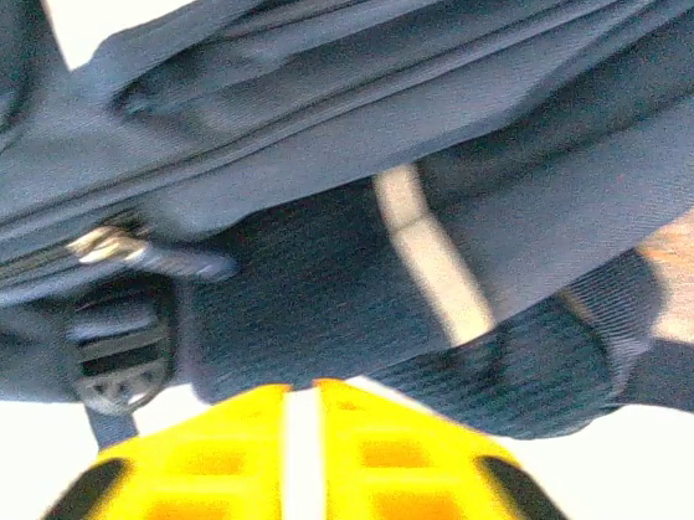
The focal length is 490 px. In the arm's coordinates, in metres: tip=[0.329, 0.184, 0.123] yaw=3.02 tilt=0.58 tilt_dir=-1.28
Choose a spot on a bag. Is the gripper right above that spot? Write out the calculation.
Bag: at (226, 159)
Where the gripper would land: (340, 364)
Gap right in the picture ≈ -0.024 m
Gap up in the picture ≈ 0.055 m
Picture right, in the arm's axes = (cos(yaw), sin(yaw)) = (cos(3.02), sin(3.02)) = (-0.993, 0.121)
Picture up, in the arm's axes = (-sin(yaw), cos(yaw)) = (-0.121, -0.993)
Move = gap right × picture right + gap up × picture up = -0.024 × (-0.993, 0.121) + 0.055 × (-0.121, -0.993) = (0.017, -0.058) m
New position = tip + move = (0.329, 0.184) + (0.017, -0.058) = (0.346, 0.126) m
Length of the move = √(0.017² + (-0.058)²) = 0.060 m
Lined up (within 0.02 m)? 0.060 ≥ 0.02, so no
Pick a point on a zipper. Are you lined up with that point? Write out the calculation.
Zipper: at (107, 243)
Where the gripper would land: (340, 364)
Gap right in the picture ≈ -0.059 m
Gap up in the picture ≈ 0.034 m
Picture right, in the arm's axes = (cos(yaw), sin(yaw)) = (cos(3.02), sin(3.02)) = (-0.993, 0.121)
Picture up, in the arm's axes = (-sin(yaw), cos(yaw)) = (-0.121, -0.993)
Move = gap right × picture right + gap up × picture up = -0.059 × (-0.993, 0.121) + 0.034 × (-0.121, -0.993) = (0.054, -0.041) m
New position = tip + move = (0.329, 0.184) + (0.054, -0.041) = (0.383, 0.143) m
Length of the move = √(0.054² + (-0.041)²) = 0.068 m
Lined up (within 0.02 m)? 0.068 ≥ 0.02, so no
